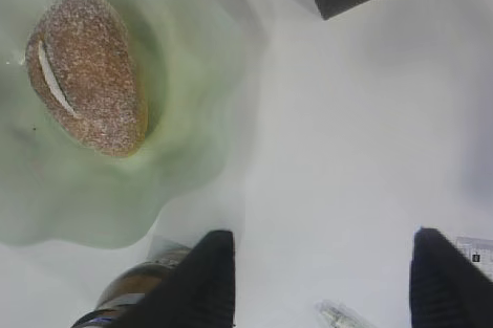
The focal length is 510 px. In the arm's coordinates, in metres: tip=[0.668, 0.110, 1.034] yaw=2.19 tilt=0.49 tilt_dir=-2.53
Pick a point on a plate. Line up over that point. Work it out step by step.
Plate: at (45, 187)
Going straight down, the gripper lands at: (315, 217)
Gap right in the picture ≈ -0.184 m
Gap up in the picture ≈ 0.019 m
Picture right, in the arm's axes = (cos(yaw), sin(yaw)) = (cos(2.19), sin(2.19)) = (-0.580, 0.814)
Picture up, in the arm's axes = (-sin(yaw), cos(yaw)) = (-0.814, -0.580)
Move = gap right * picture right + gap up * picture up = -0.184 * (-0.580, 0.814) + 0.019 * (-0.814, -0.580) = (0.091, -0.161) m
Target = tip + move = (0.668, 0.110) + (0.091, -0.161) = (0.759, -0.051) m
Length of the move = sqrt(0.091^2 + (-0.161)^2) = 0.185 m
Lined up to begin with (within 0.02 m)? 0.185 >= 0.02, so no
